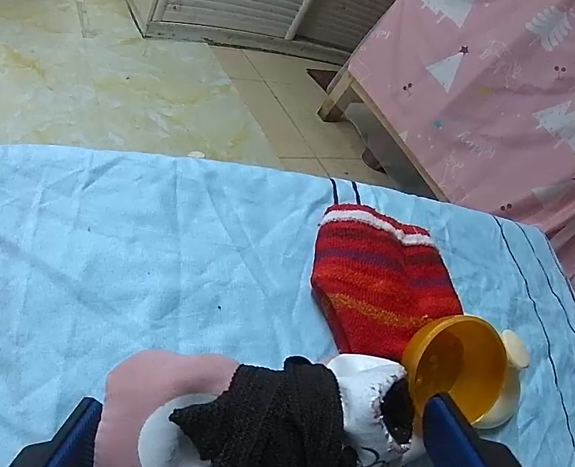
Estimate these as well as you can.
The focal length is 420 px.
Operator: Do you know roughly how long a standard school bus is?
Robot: A full-size school bus is usually about 11 to 12 metres long.
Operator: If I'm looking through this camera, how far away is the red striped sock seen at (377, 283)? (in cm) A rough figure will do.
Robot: 17
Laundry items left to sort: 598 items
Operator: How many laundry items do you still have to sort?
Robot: 598 items
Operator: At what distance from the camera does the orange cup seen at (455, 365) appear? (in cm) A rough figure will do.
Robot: 14
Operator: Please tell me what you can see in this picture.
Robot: A red striped knitted item, a yellow-orange cup and some pink, black and white fabric items lie on a light blue cloth, with a tiled floor and a pink patterned fabric behind.
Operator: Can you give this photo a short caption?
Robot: Knitwear and a cup on blue fabric
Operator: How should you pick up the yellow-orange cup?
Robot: Grip it gently by its rim or sides so it doesn't get squeezed out of shape or roll away.
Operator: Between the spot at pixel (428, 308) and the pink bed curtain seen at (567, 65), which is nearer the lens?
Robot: spot at pixel (428, 308)
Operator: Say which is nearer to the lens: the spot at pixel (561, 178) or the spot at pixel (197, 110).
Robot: spot at pixel (561, 178)
